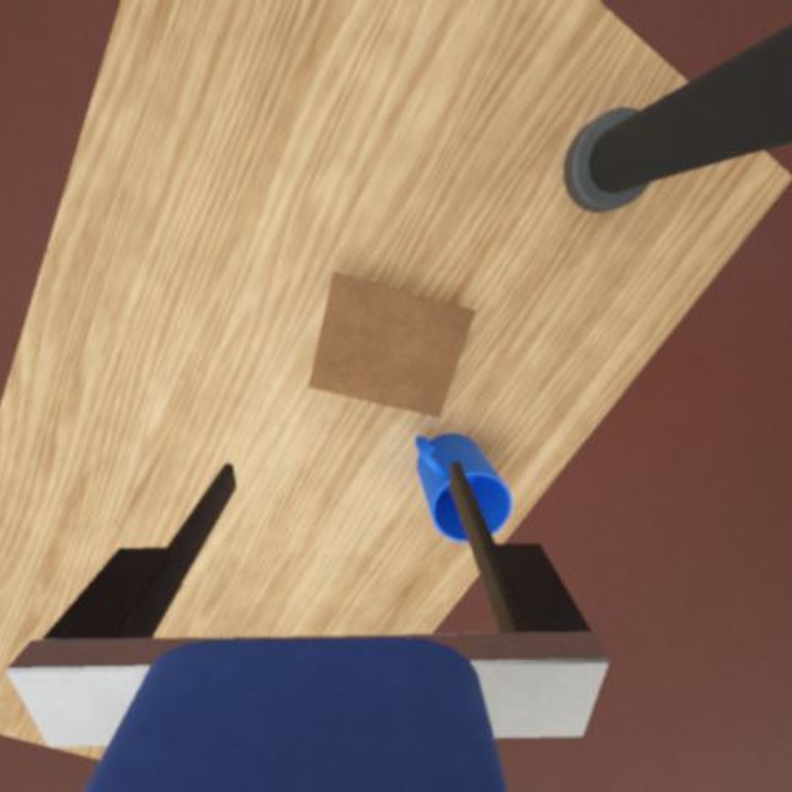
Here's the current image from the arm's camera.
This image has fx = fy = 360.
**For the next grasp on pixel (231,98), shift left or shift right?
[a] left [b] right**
a

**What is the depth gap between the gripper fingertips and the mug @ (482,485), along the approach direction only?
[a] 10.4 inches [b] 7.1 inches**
a

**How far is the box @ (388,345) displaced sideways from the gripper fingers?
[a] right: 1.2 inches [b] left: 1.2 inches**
a

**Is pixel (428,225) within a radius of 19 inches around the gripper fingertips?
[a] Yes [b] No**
a

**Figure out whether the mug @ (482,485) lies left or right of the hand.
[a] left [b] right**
b

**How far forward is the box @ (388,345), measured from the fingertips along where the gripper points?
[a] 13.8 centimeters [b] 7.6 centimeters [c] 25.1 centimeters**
c

